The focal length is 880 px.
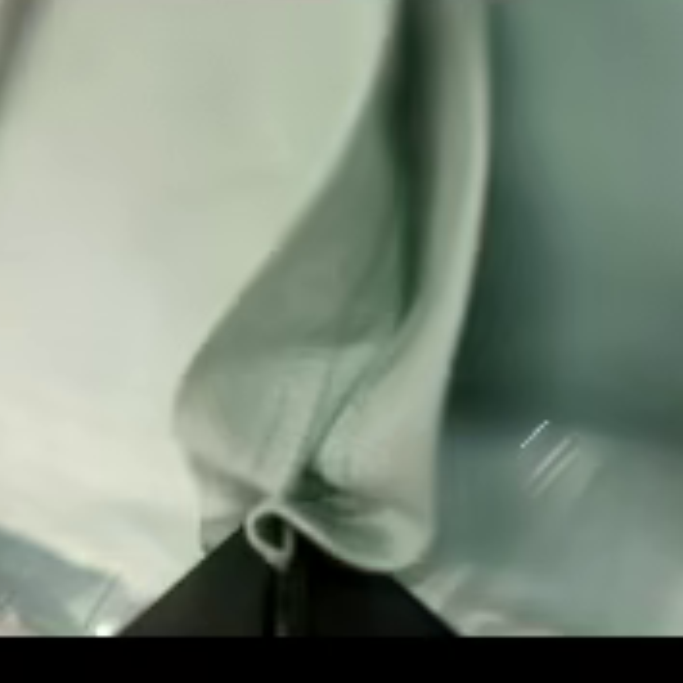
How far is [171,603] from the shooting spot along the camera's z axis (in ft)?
0.45

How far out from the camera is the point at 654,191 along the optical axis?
4.91 inches

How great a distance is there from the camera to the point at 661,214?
0.13 metres

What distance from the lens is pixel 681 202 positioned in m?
0.12
